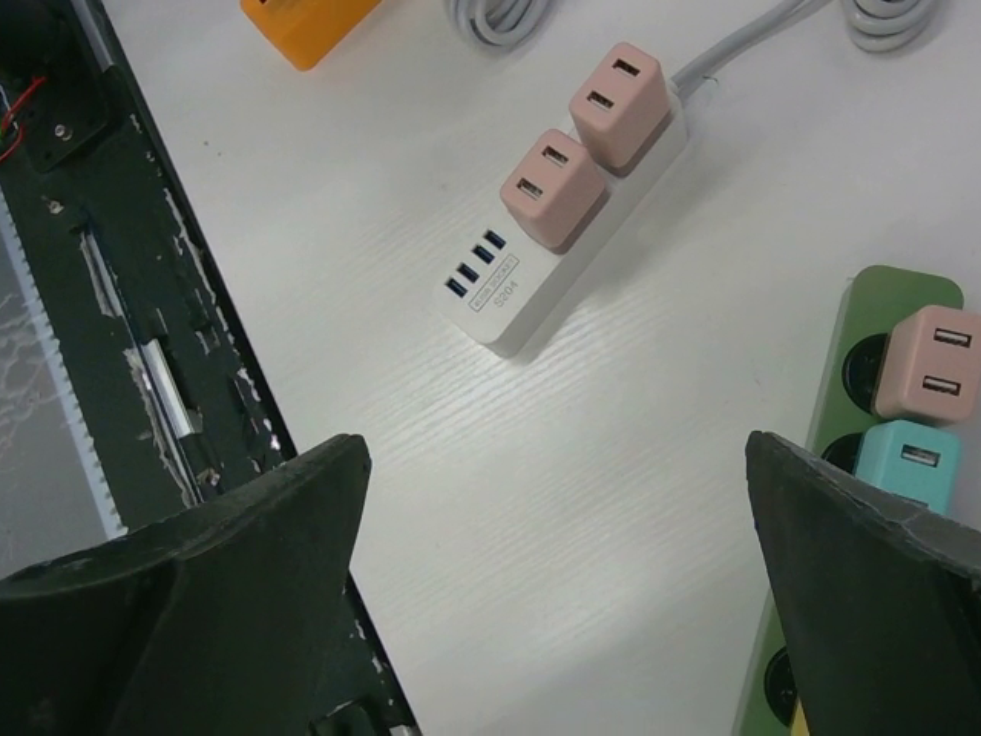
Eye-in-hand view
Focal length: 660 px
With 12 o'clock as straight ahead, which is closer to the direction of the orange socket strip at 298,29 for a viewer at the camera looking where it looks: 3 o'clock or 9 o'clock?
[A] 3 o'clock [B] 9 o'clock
B
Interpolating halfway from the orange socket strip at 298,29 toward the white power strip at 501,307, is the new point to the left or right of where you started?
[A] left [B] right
B
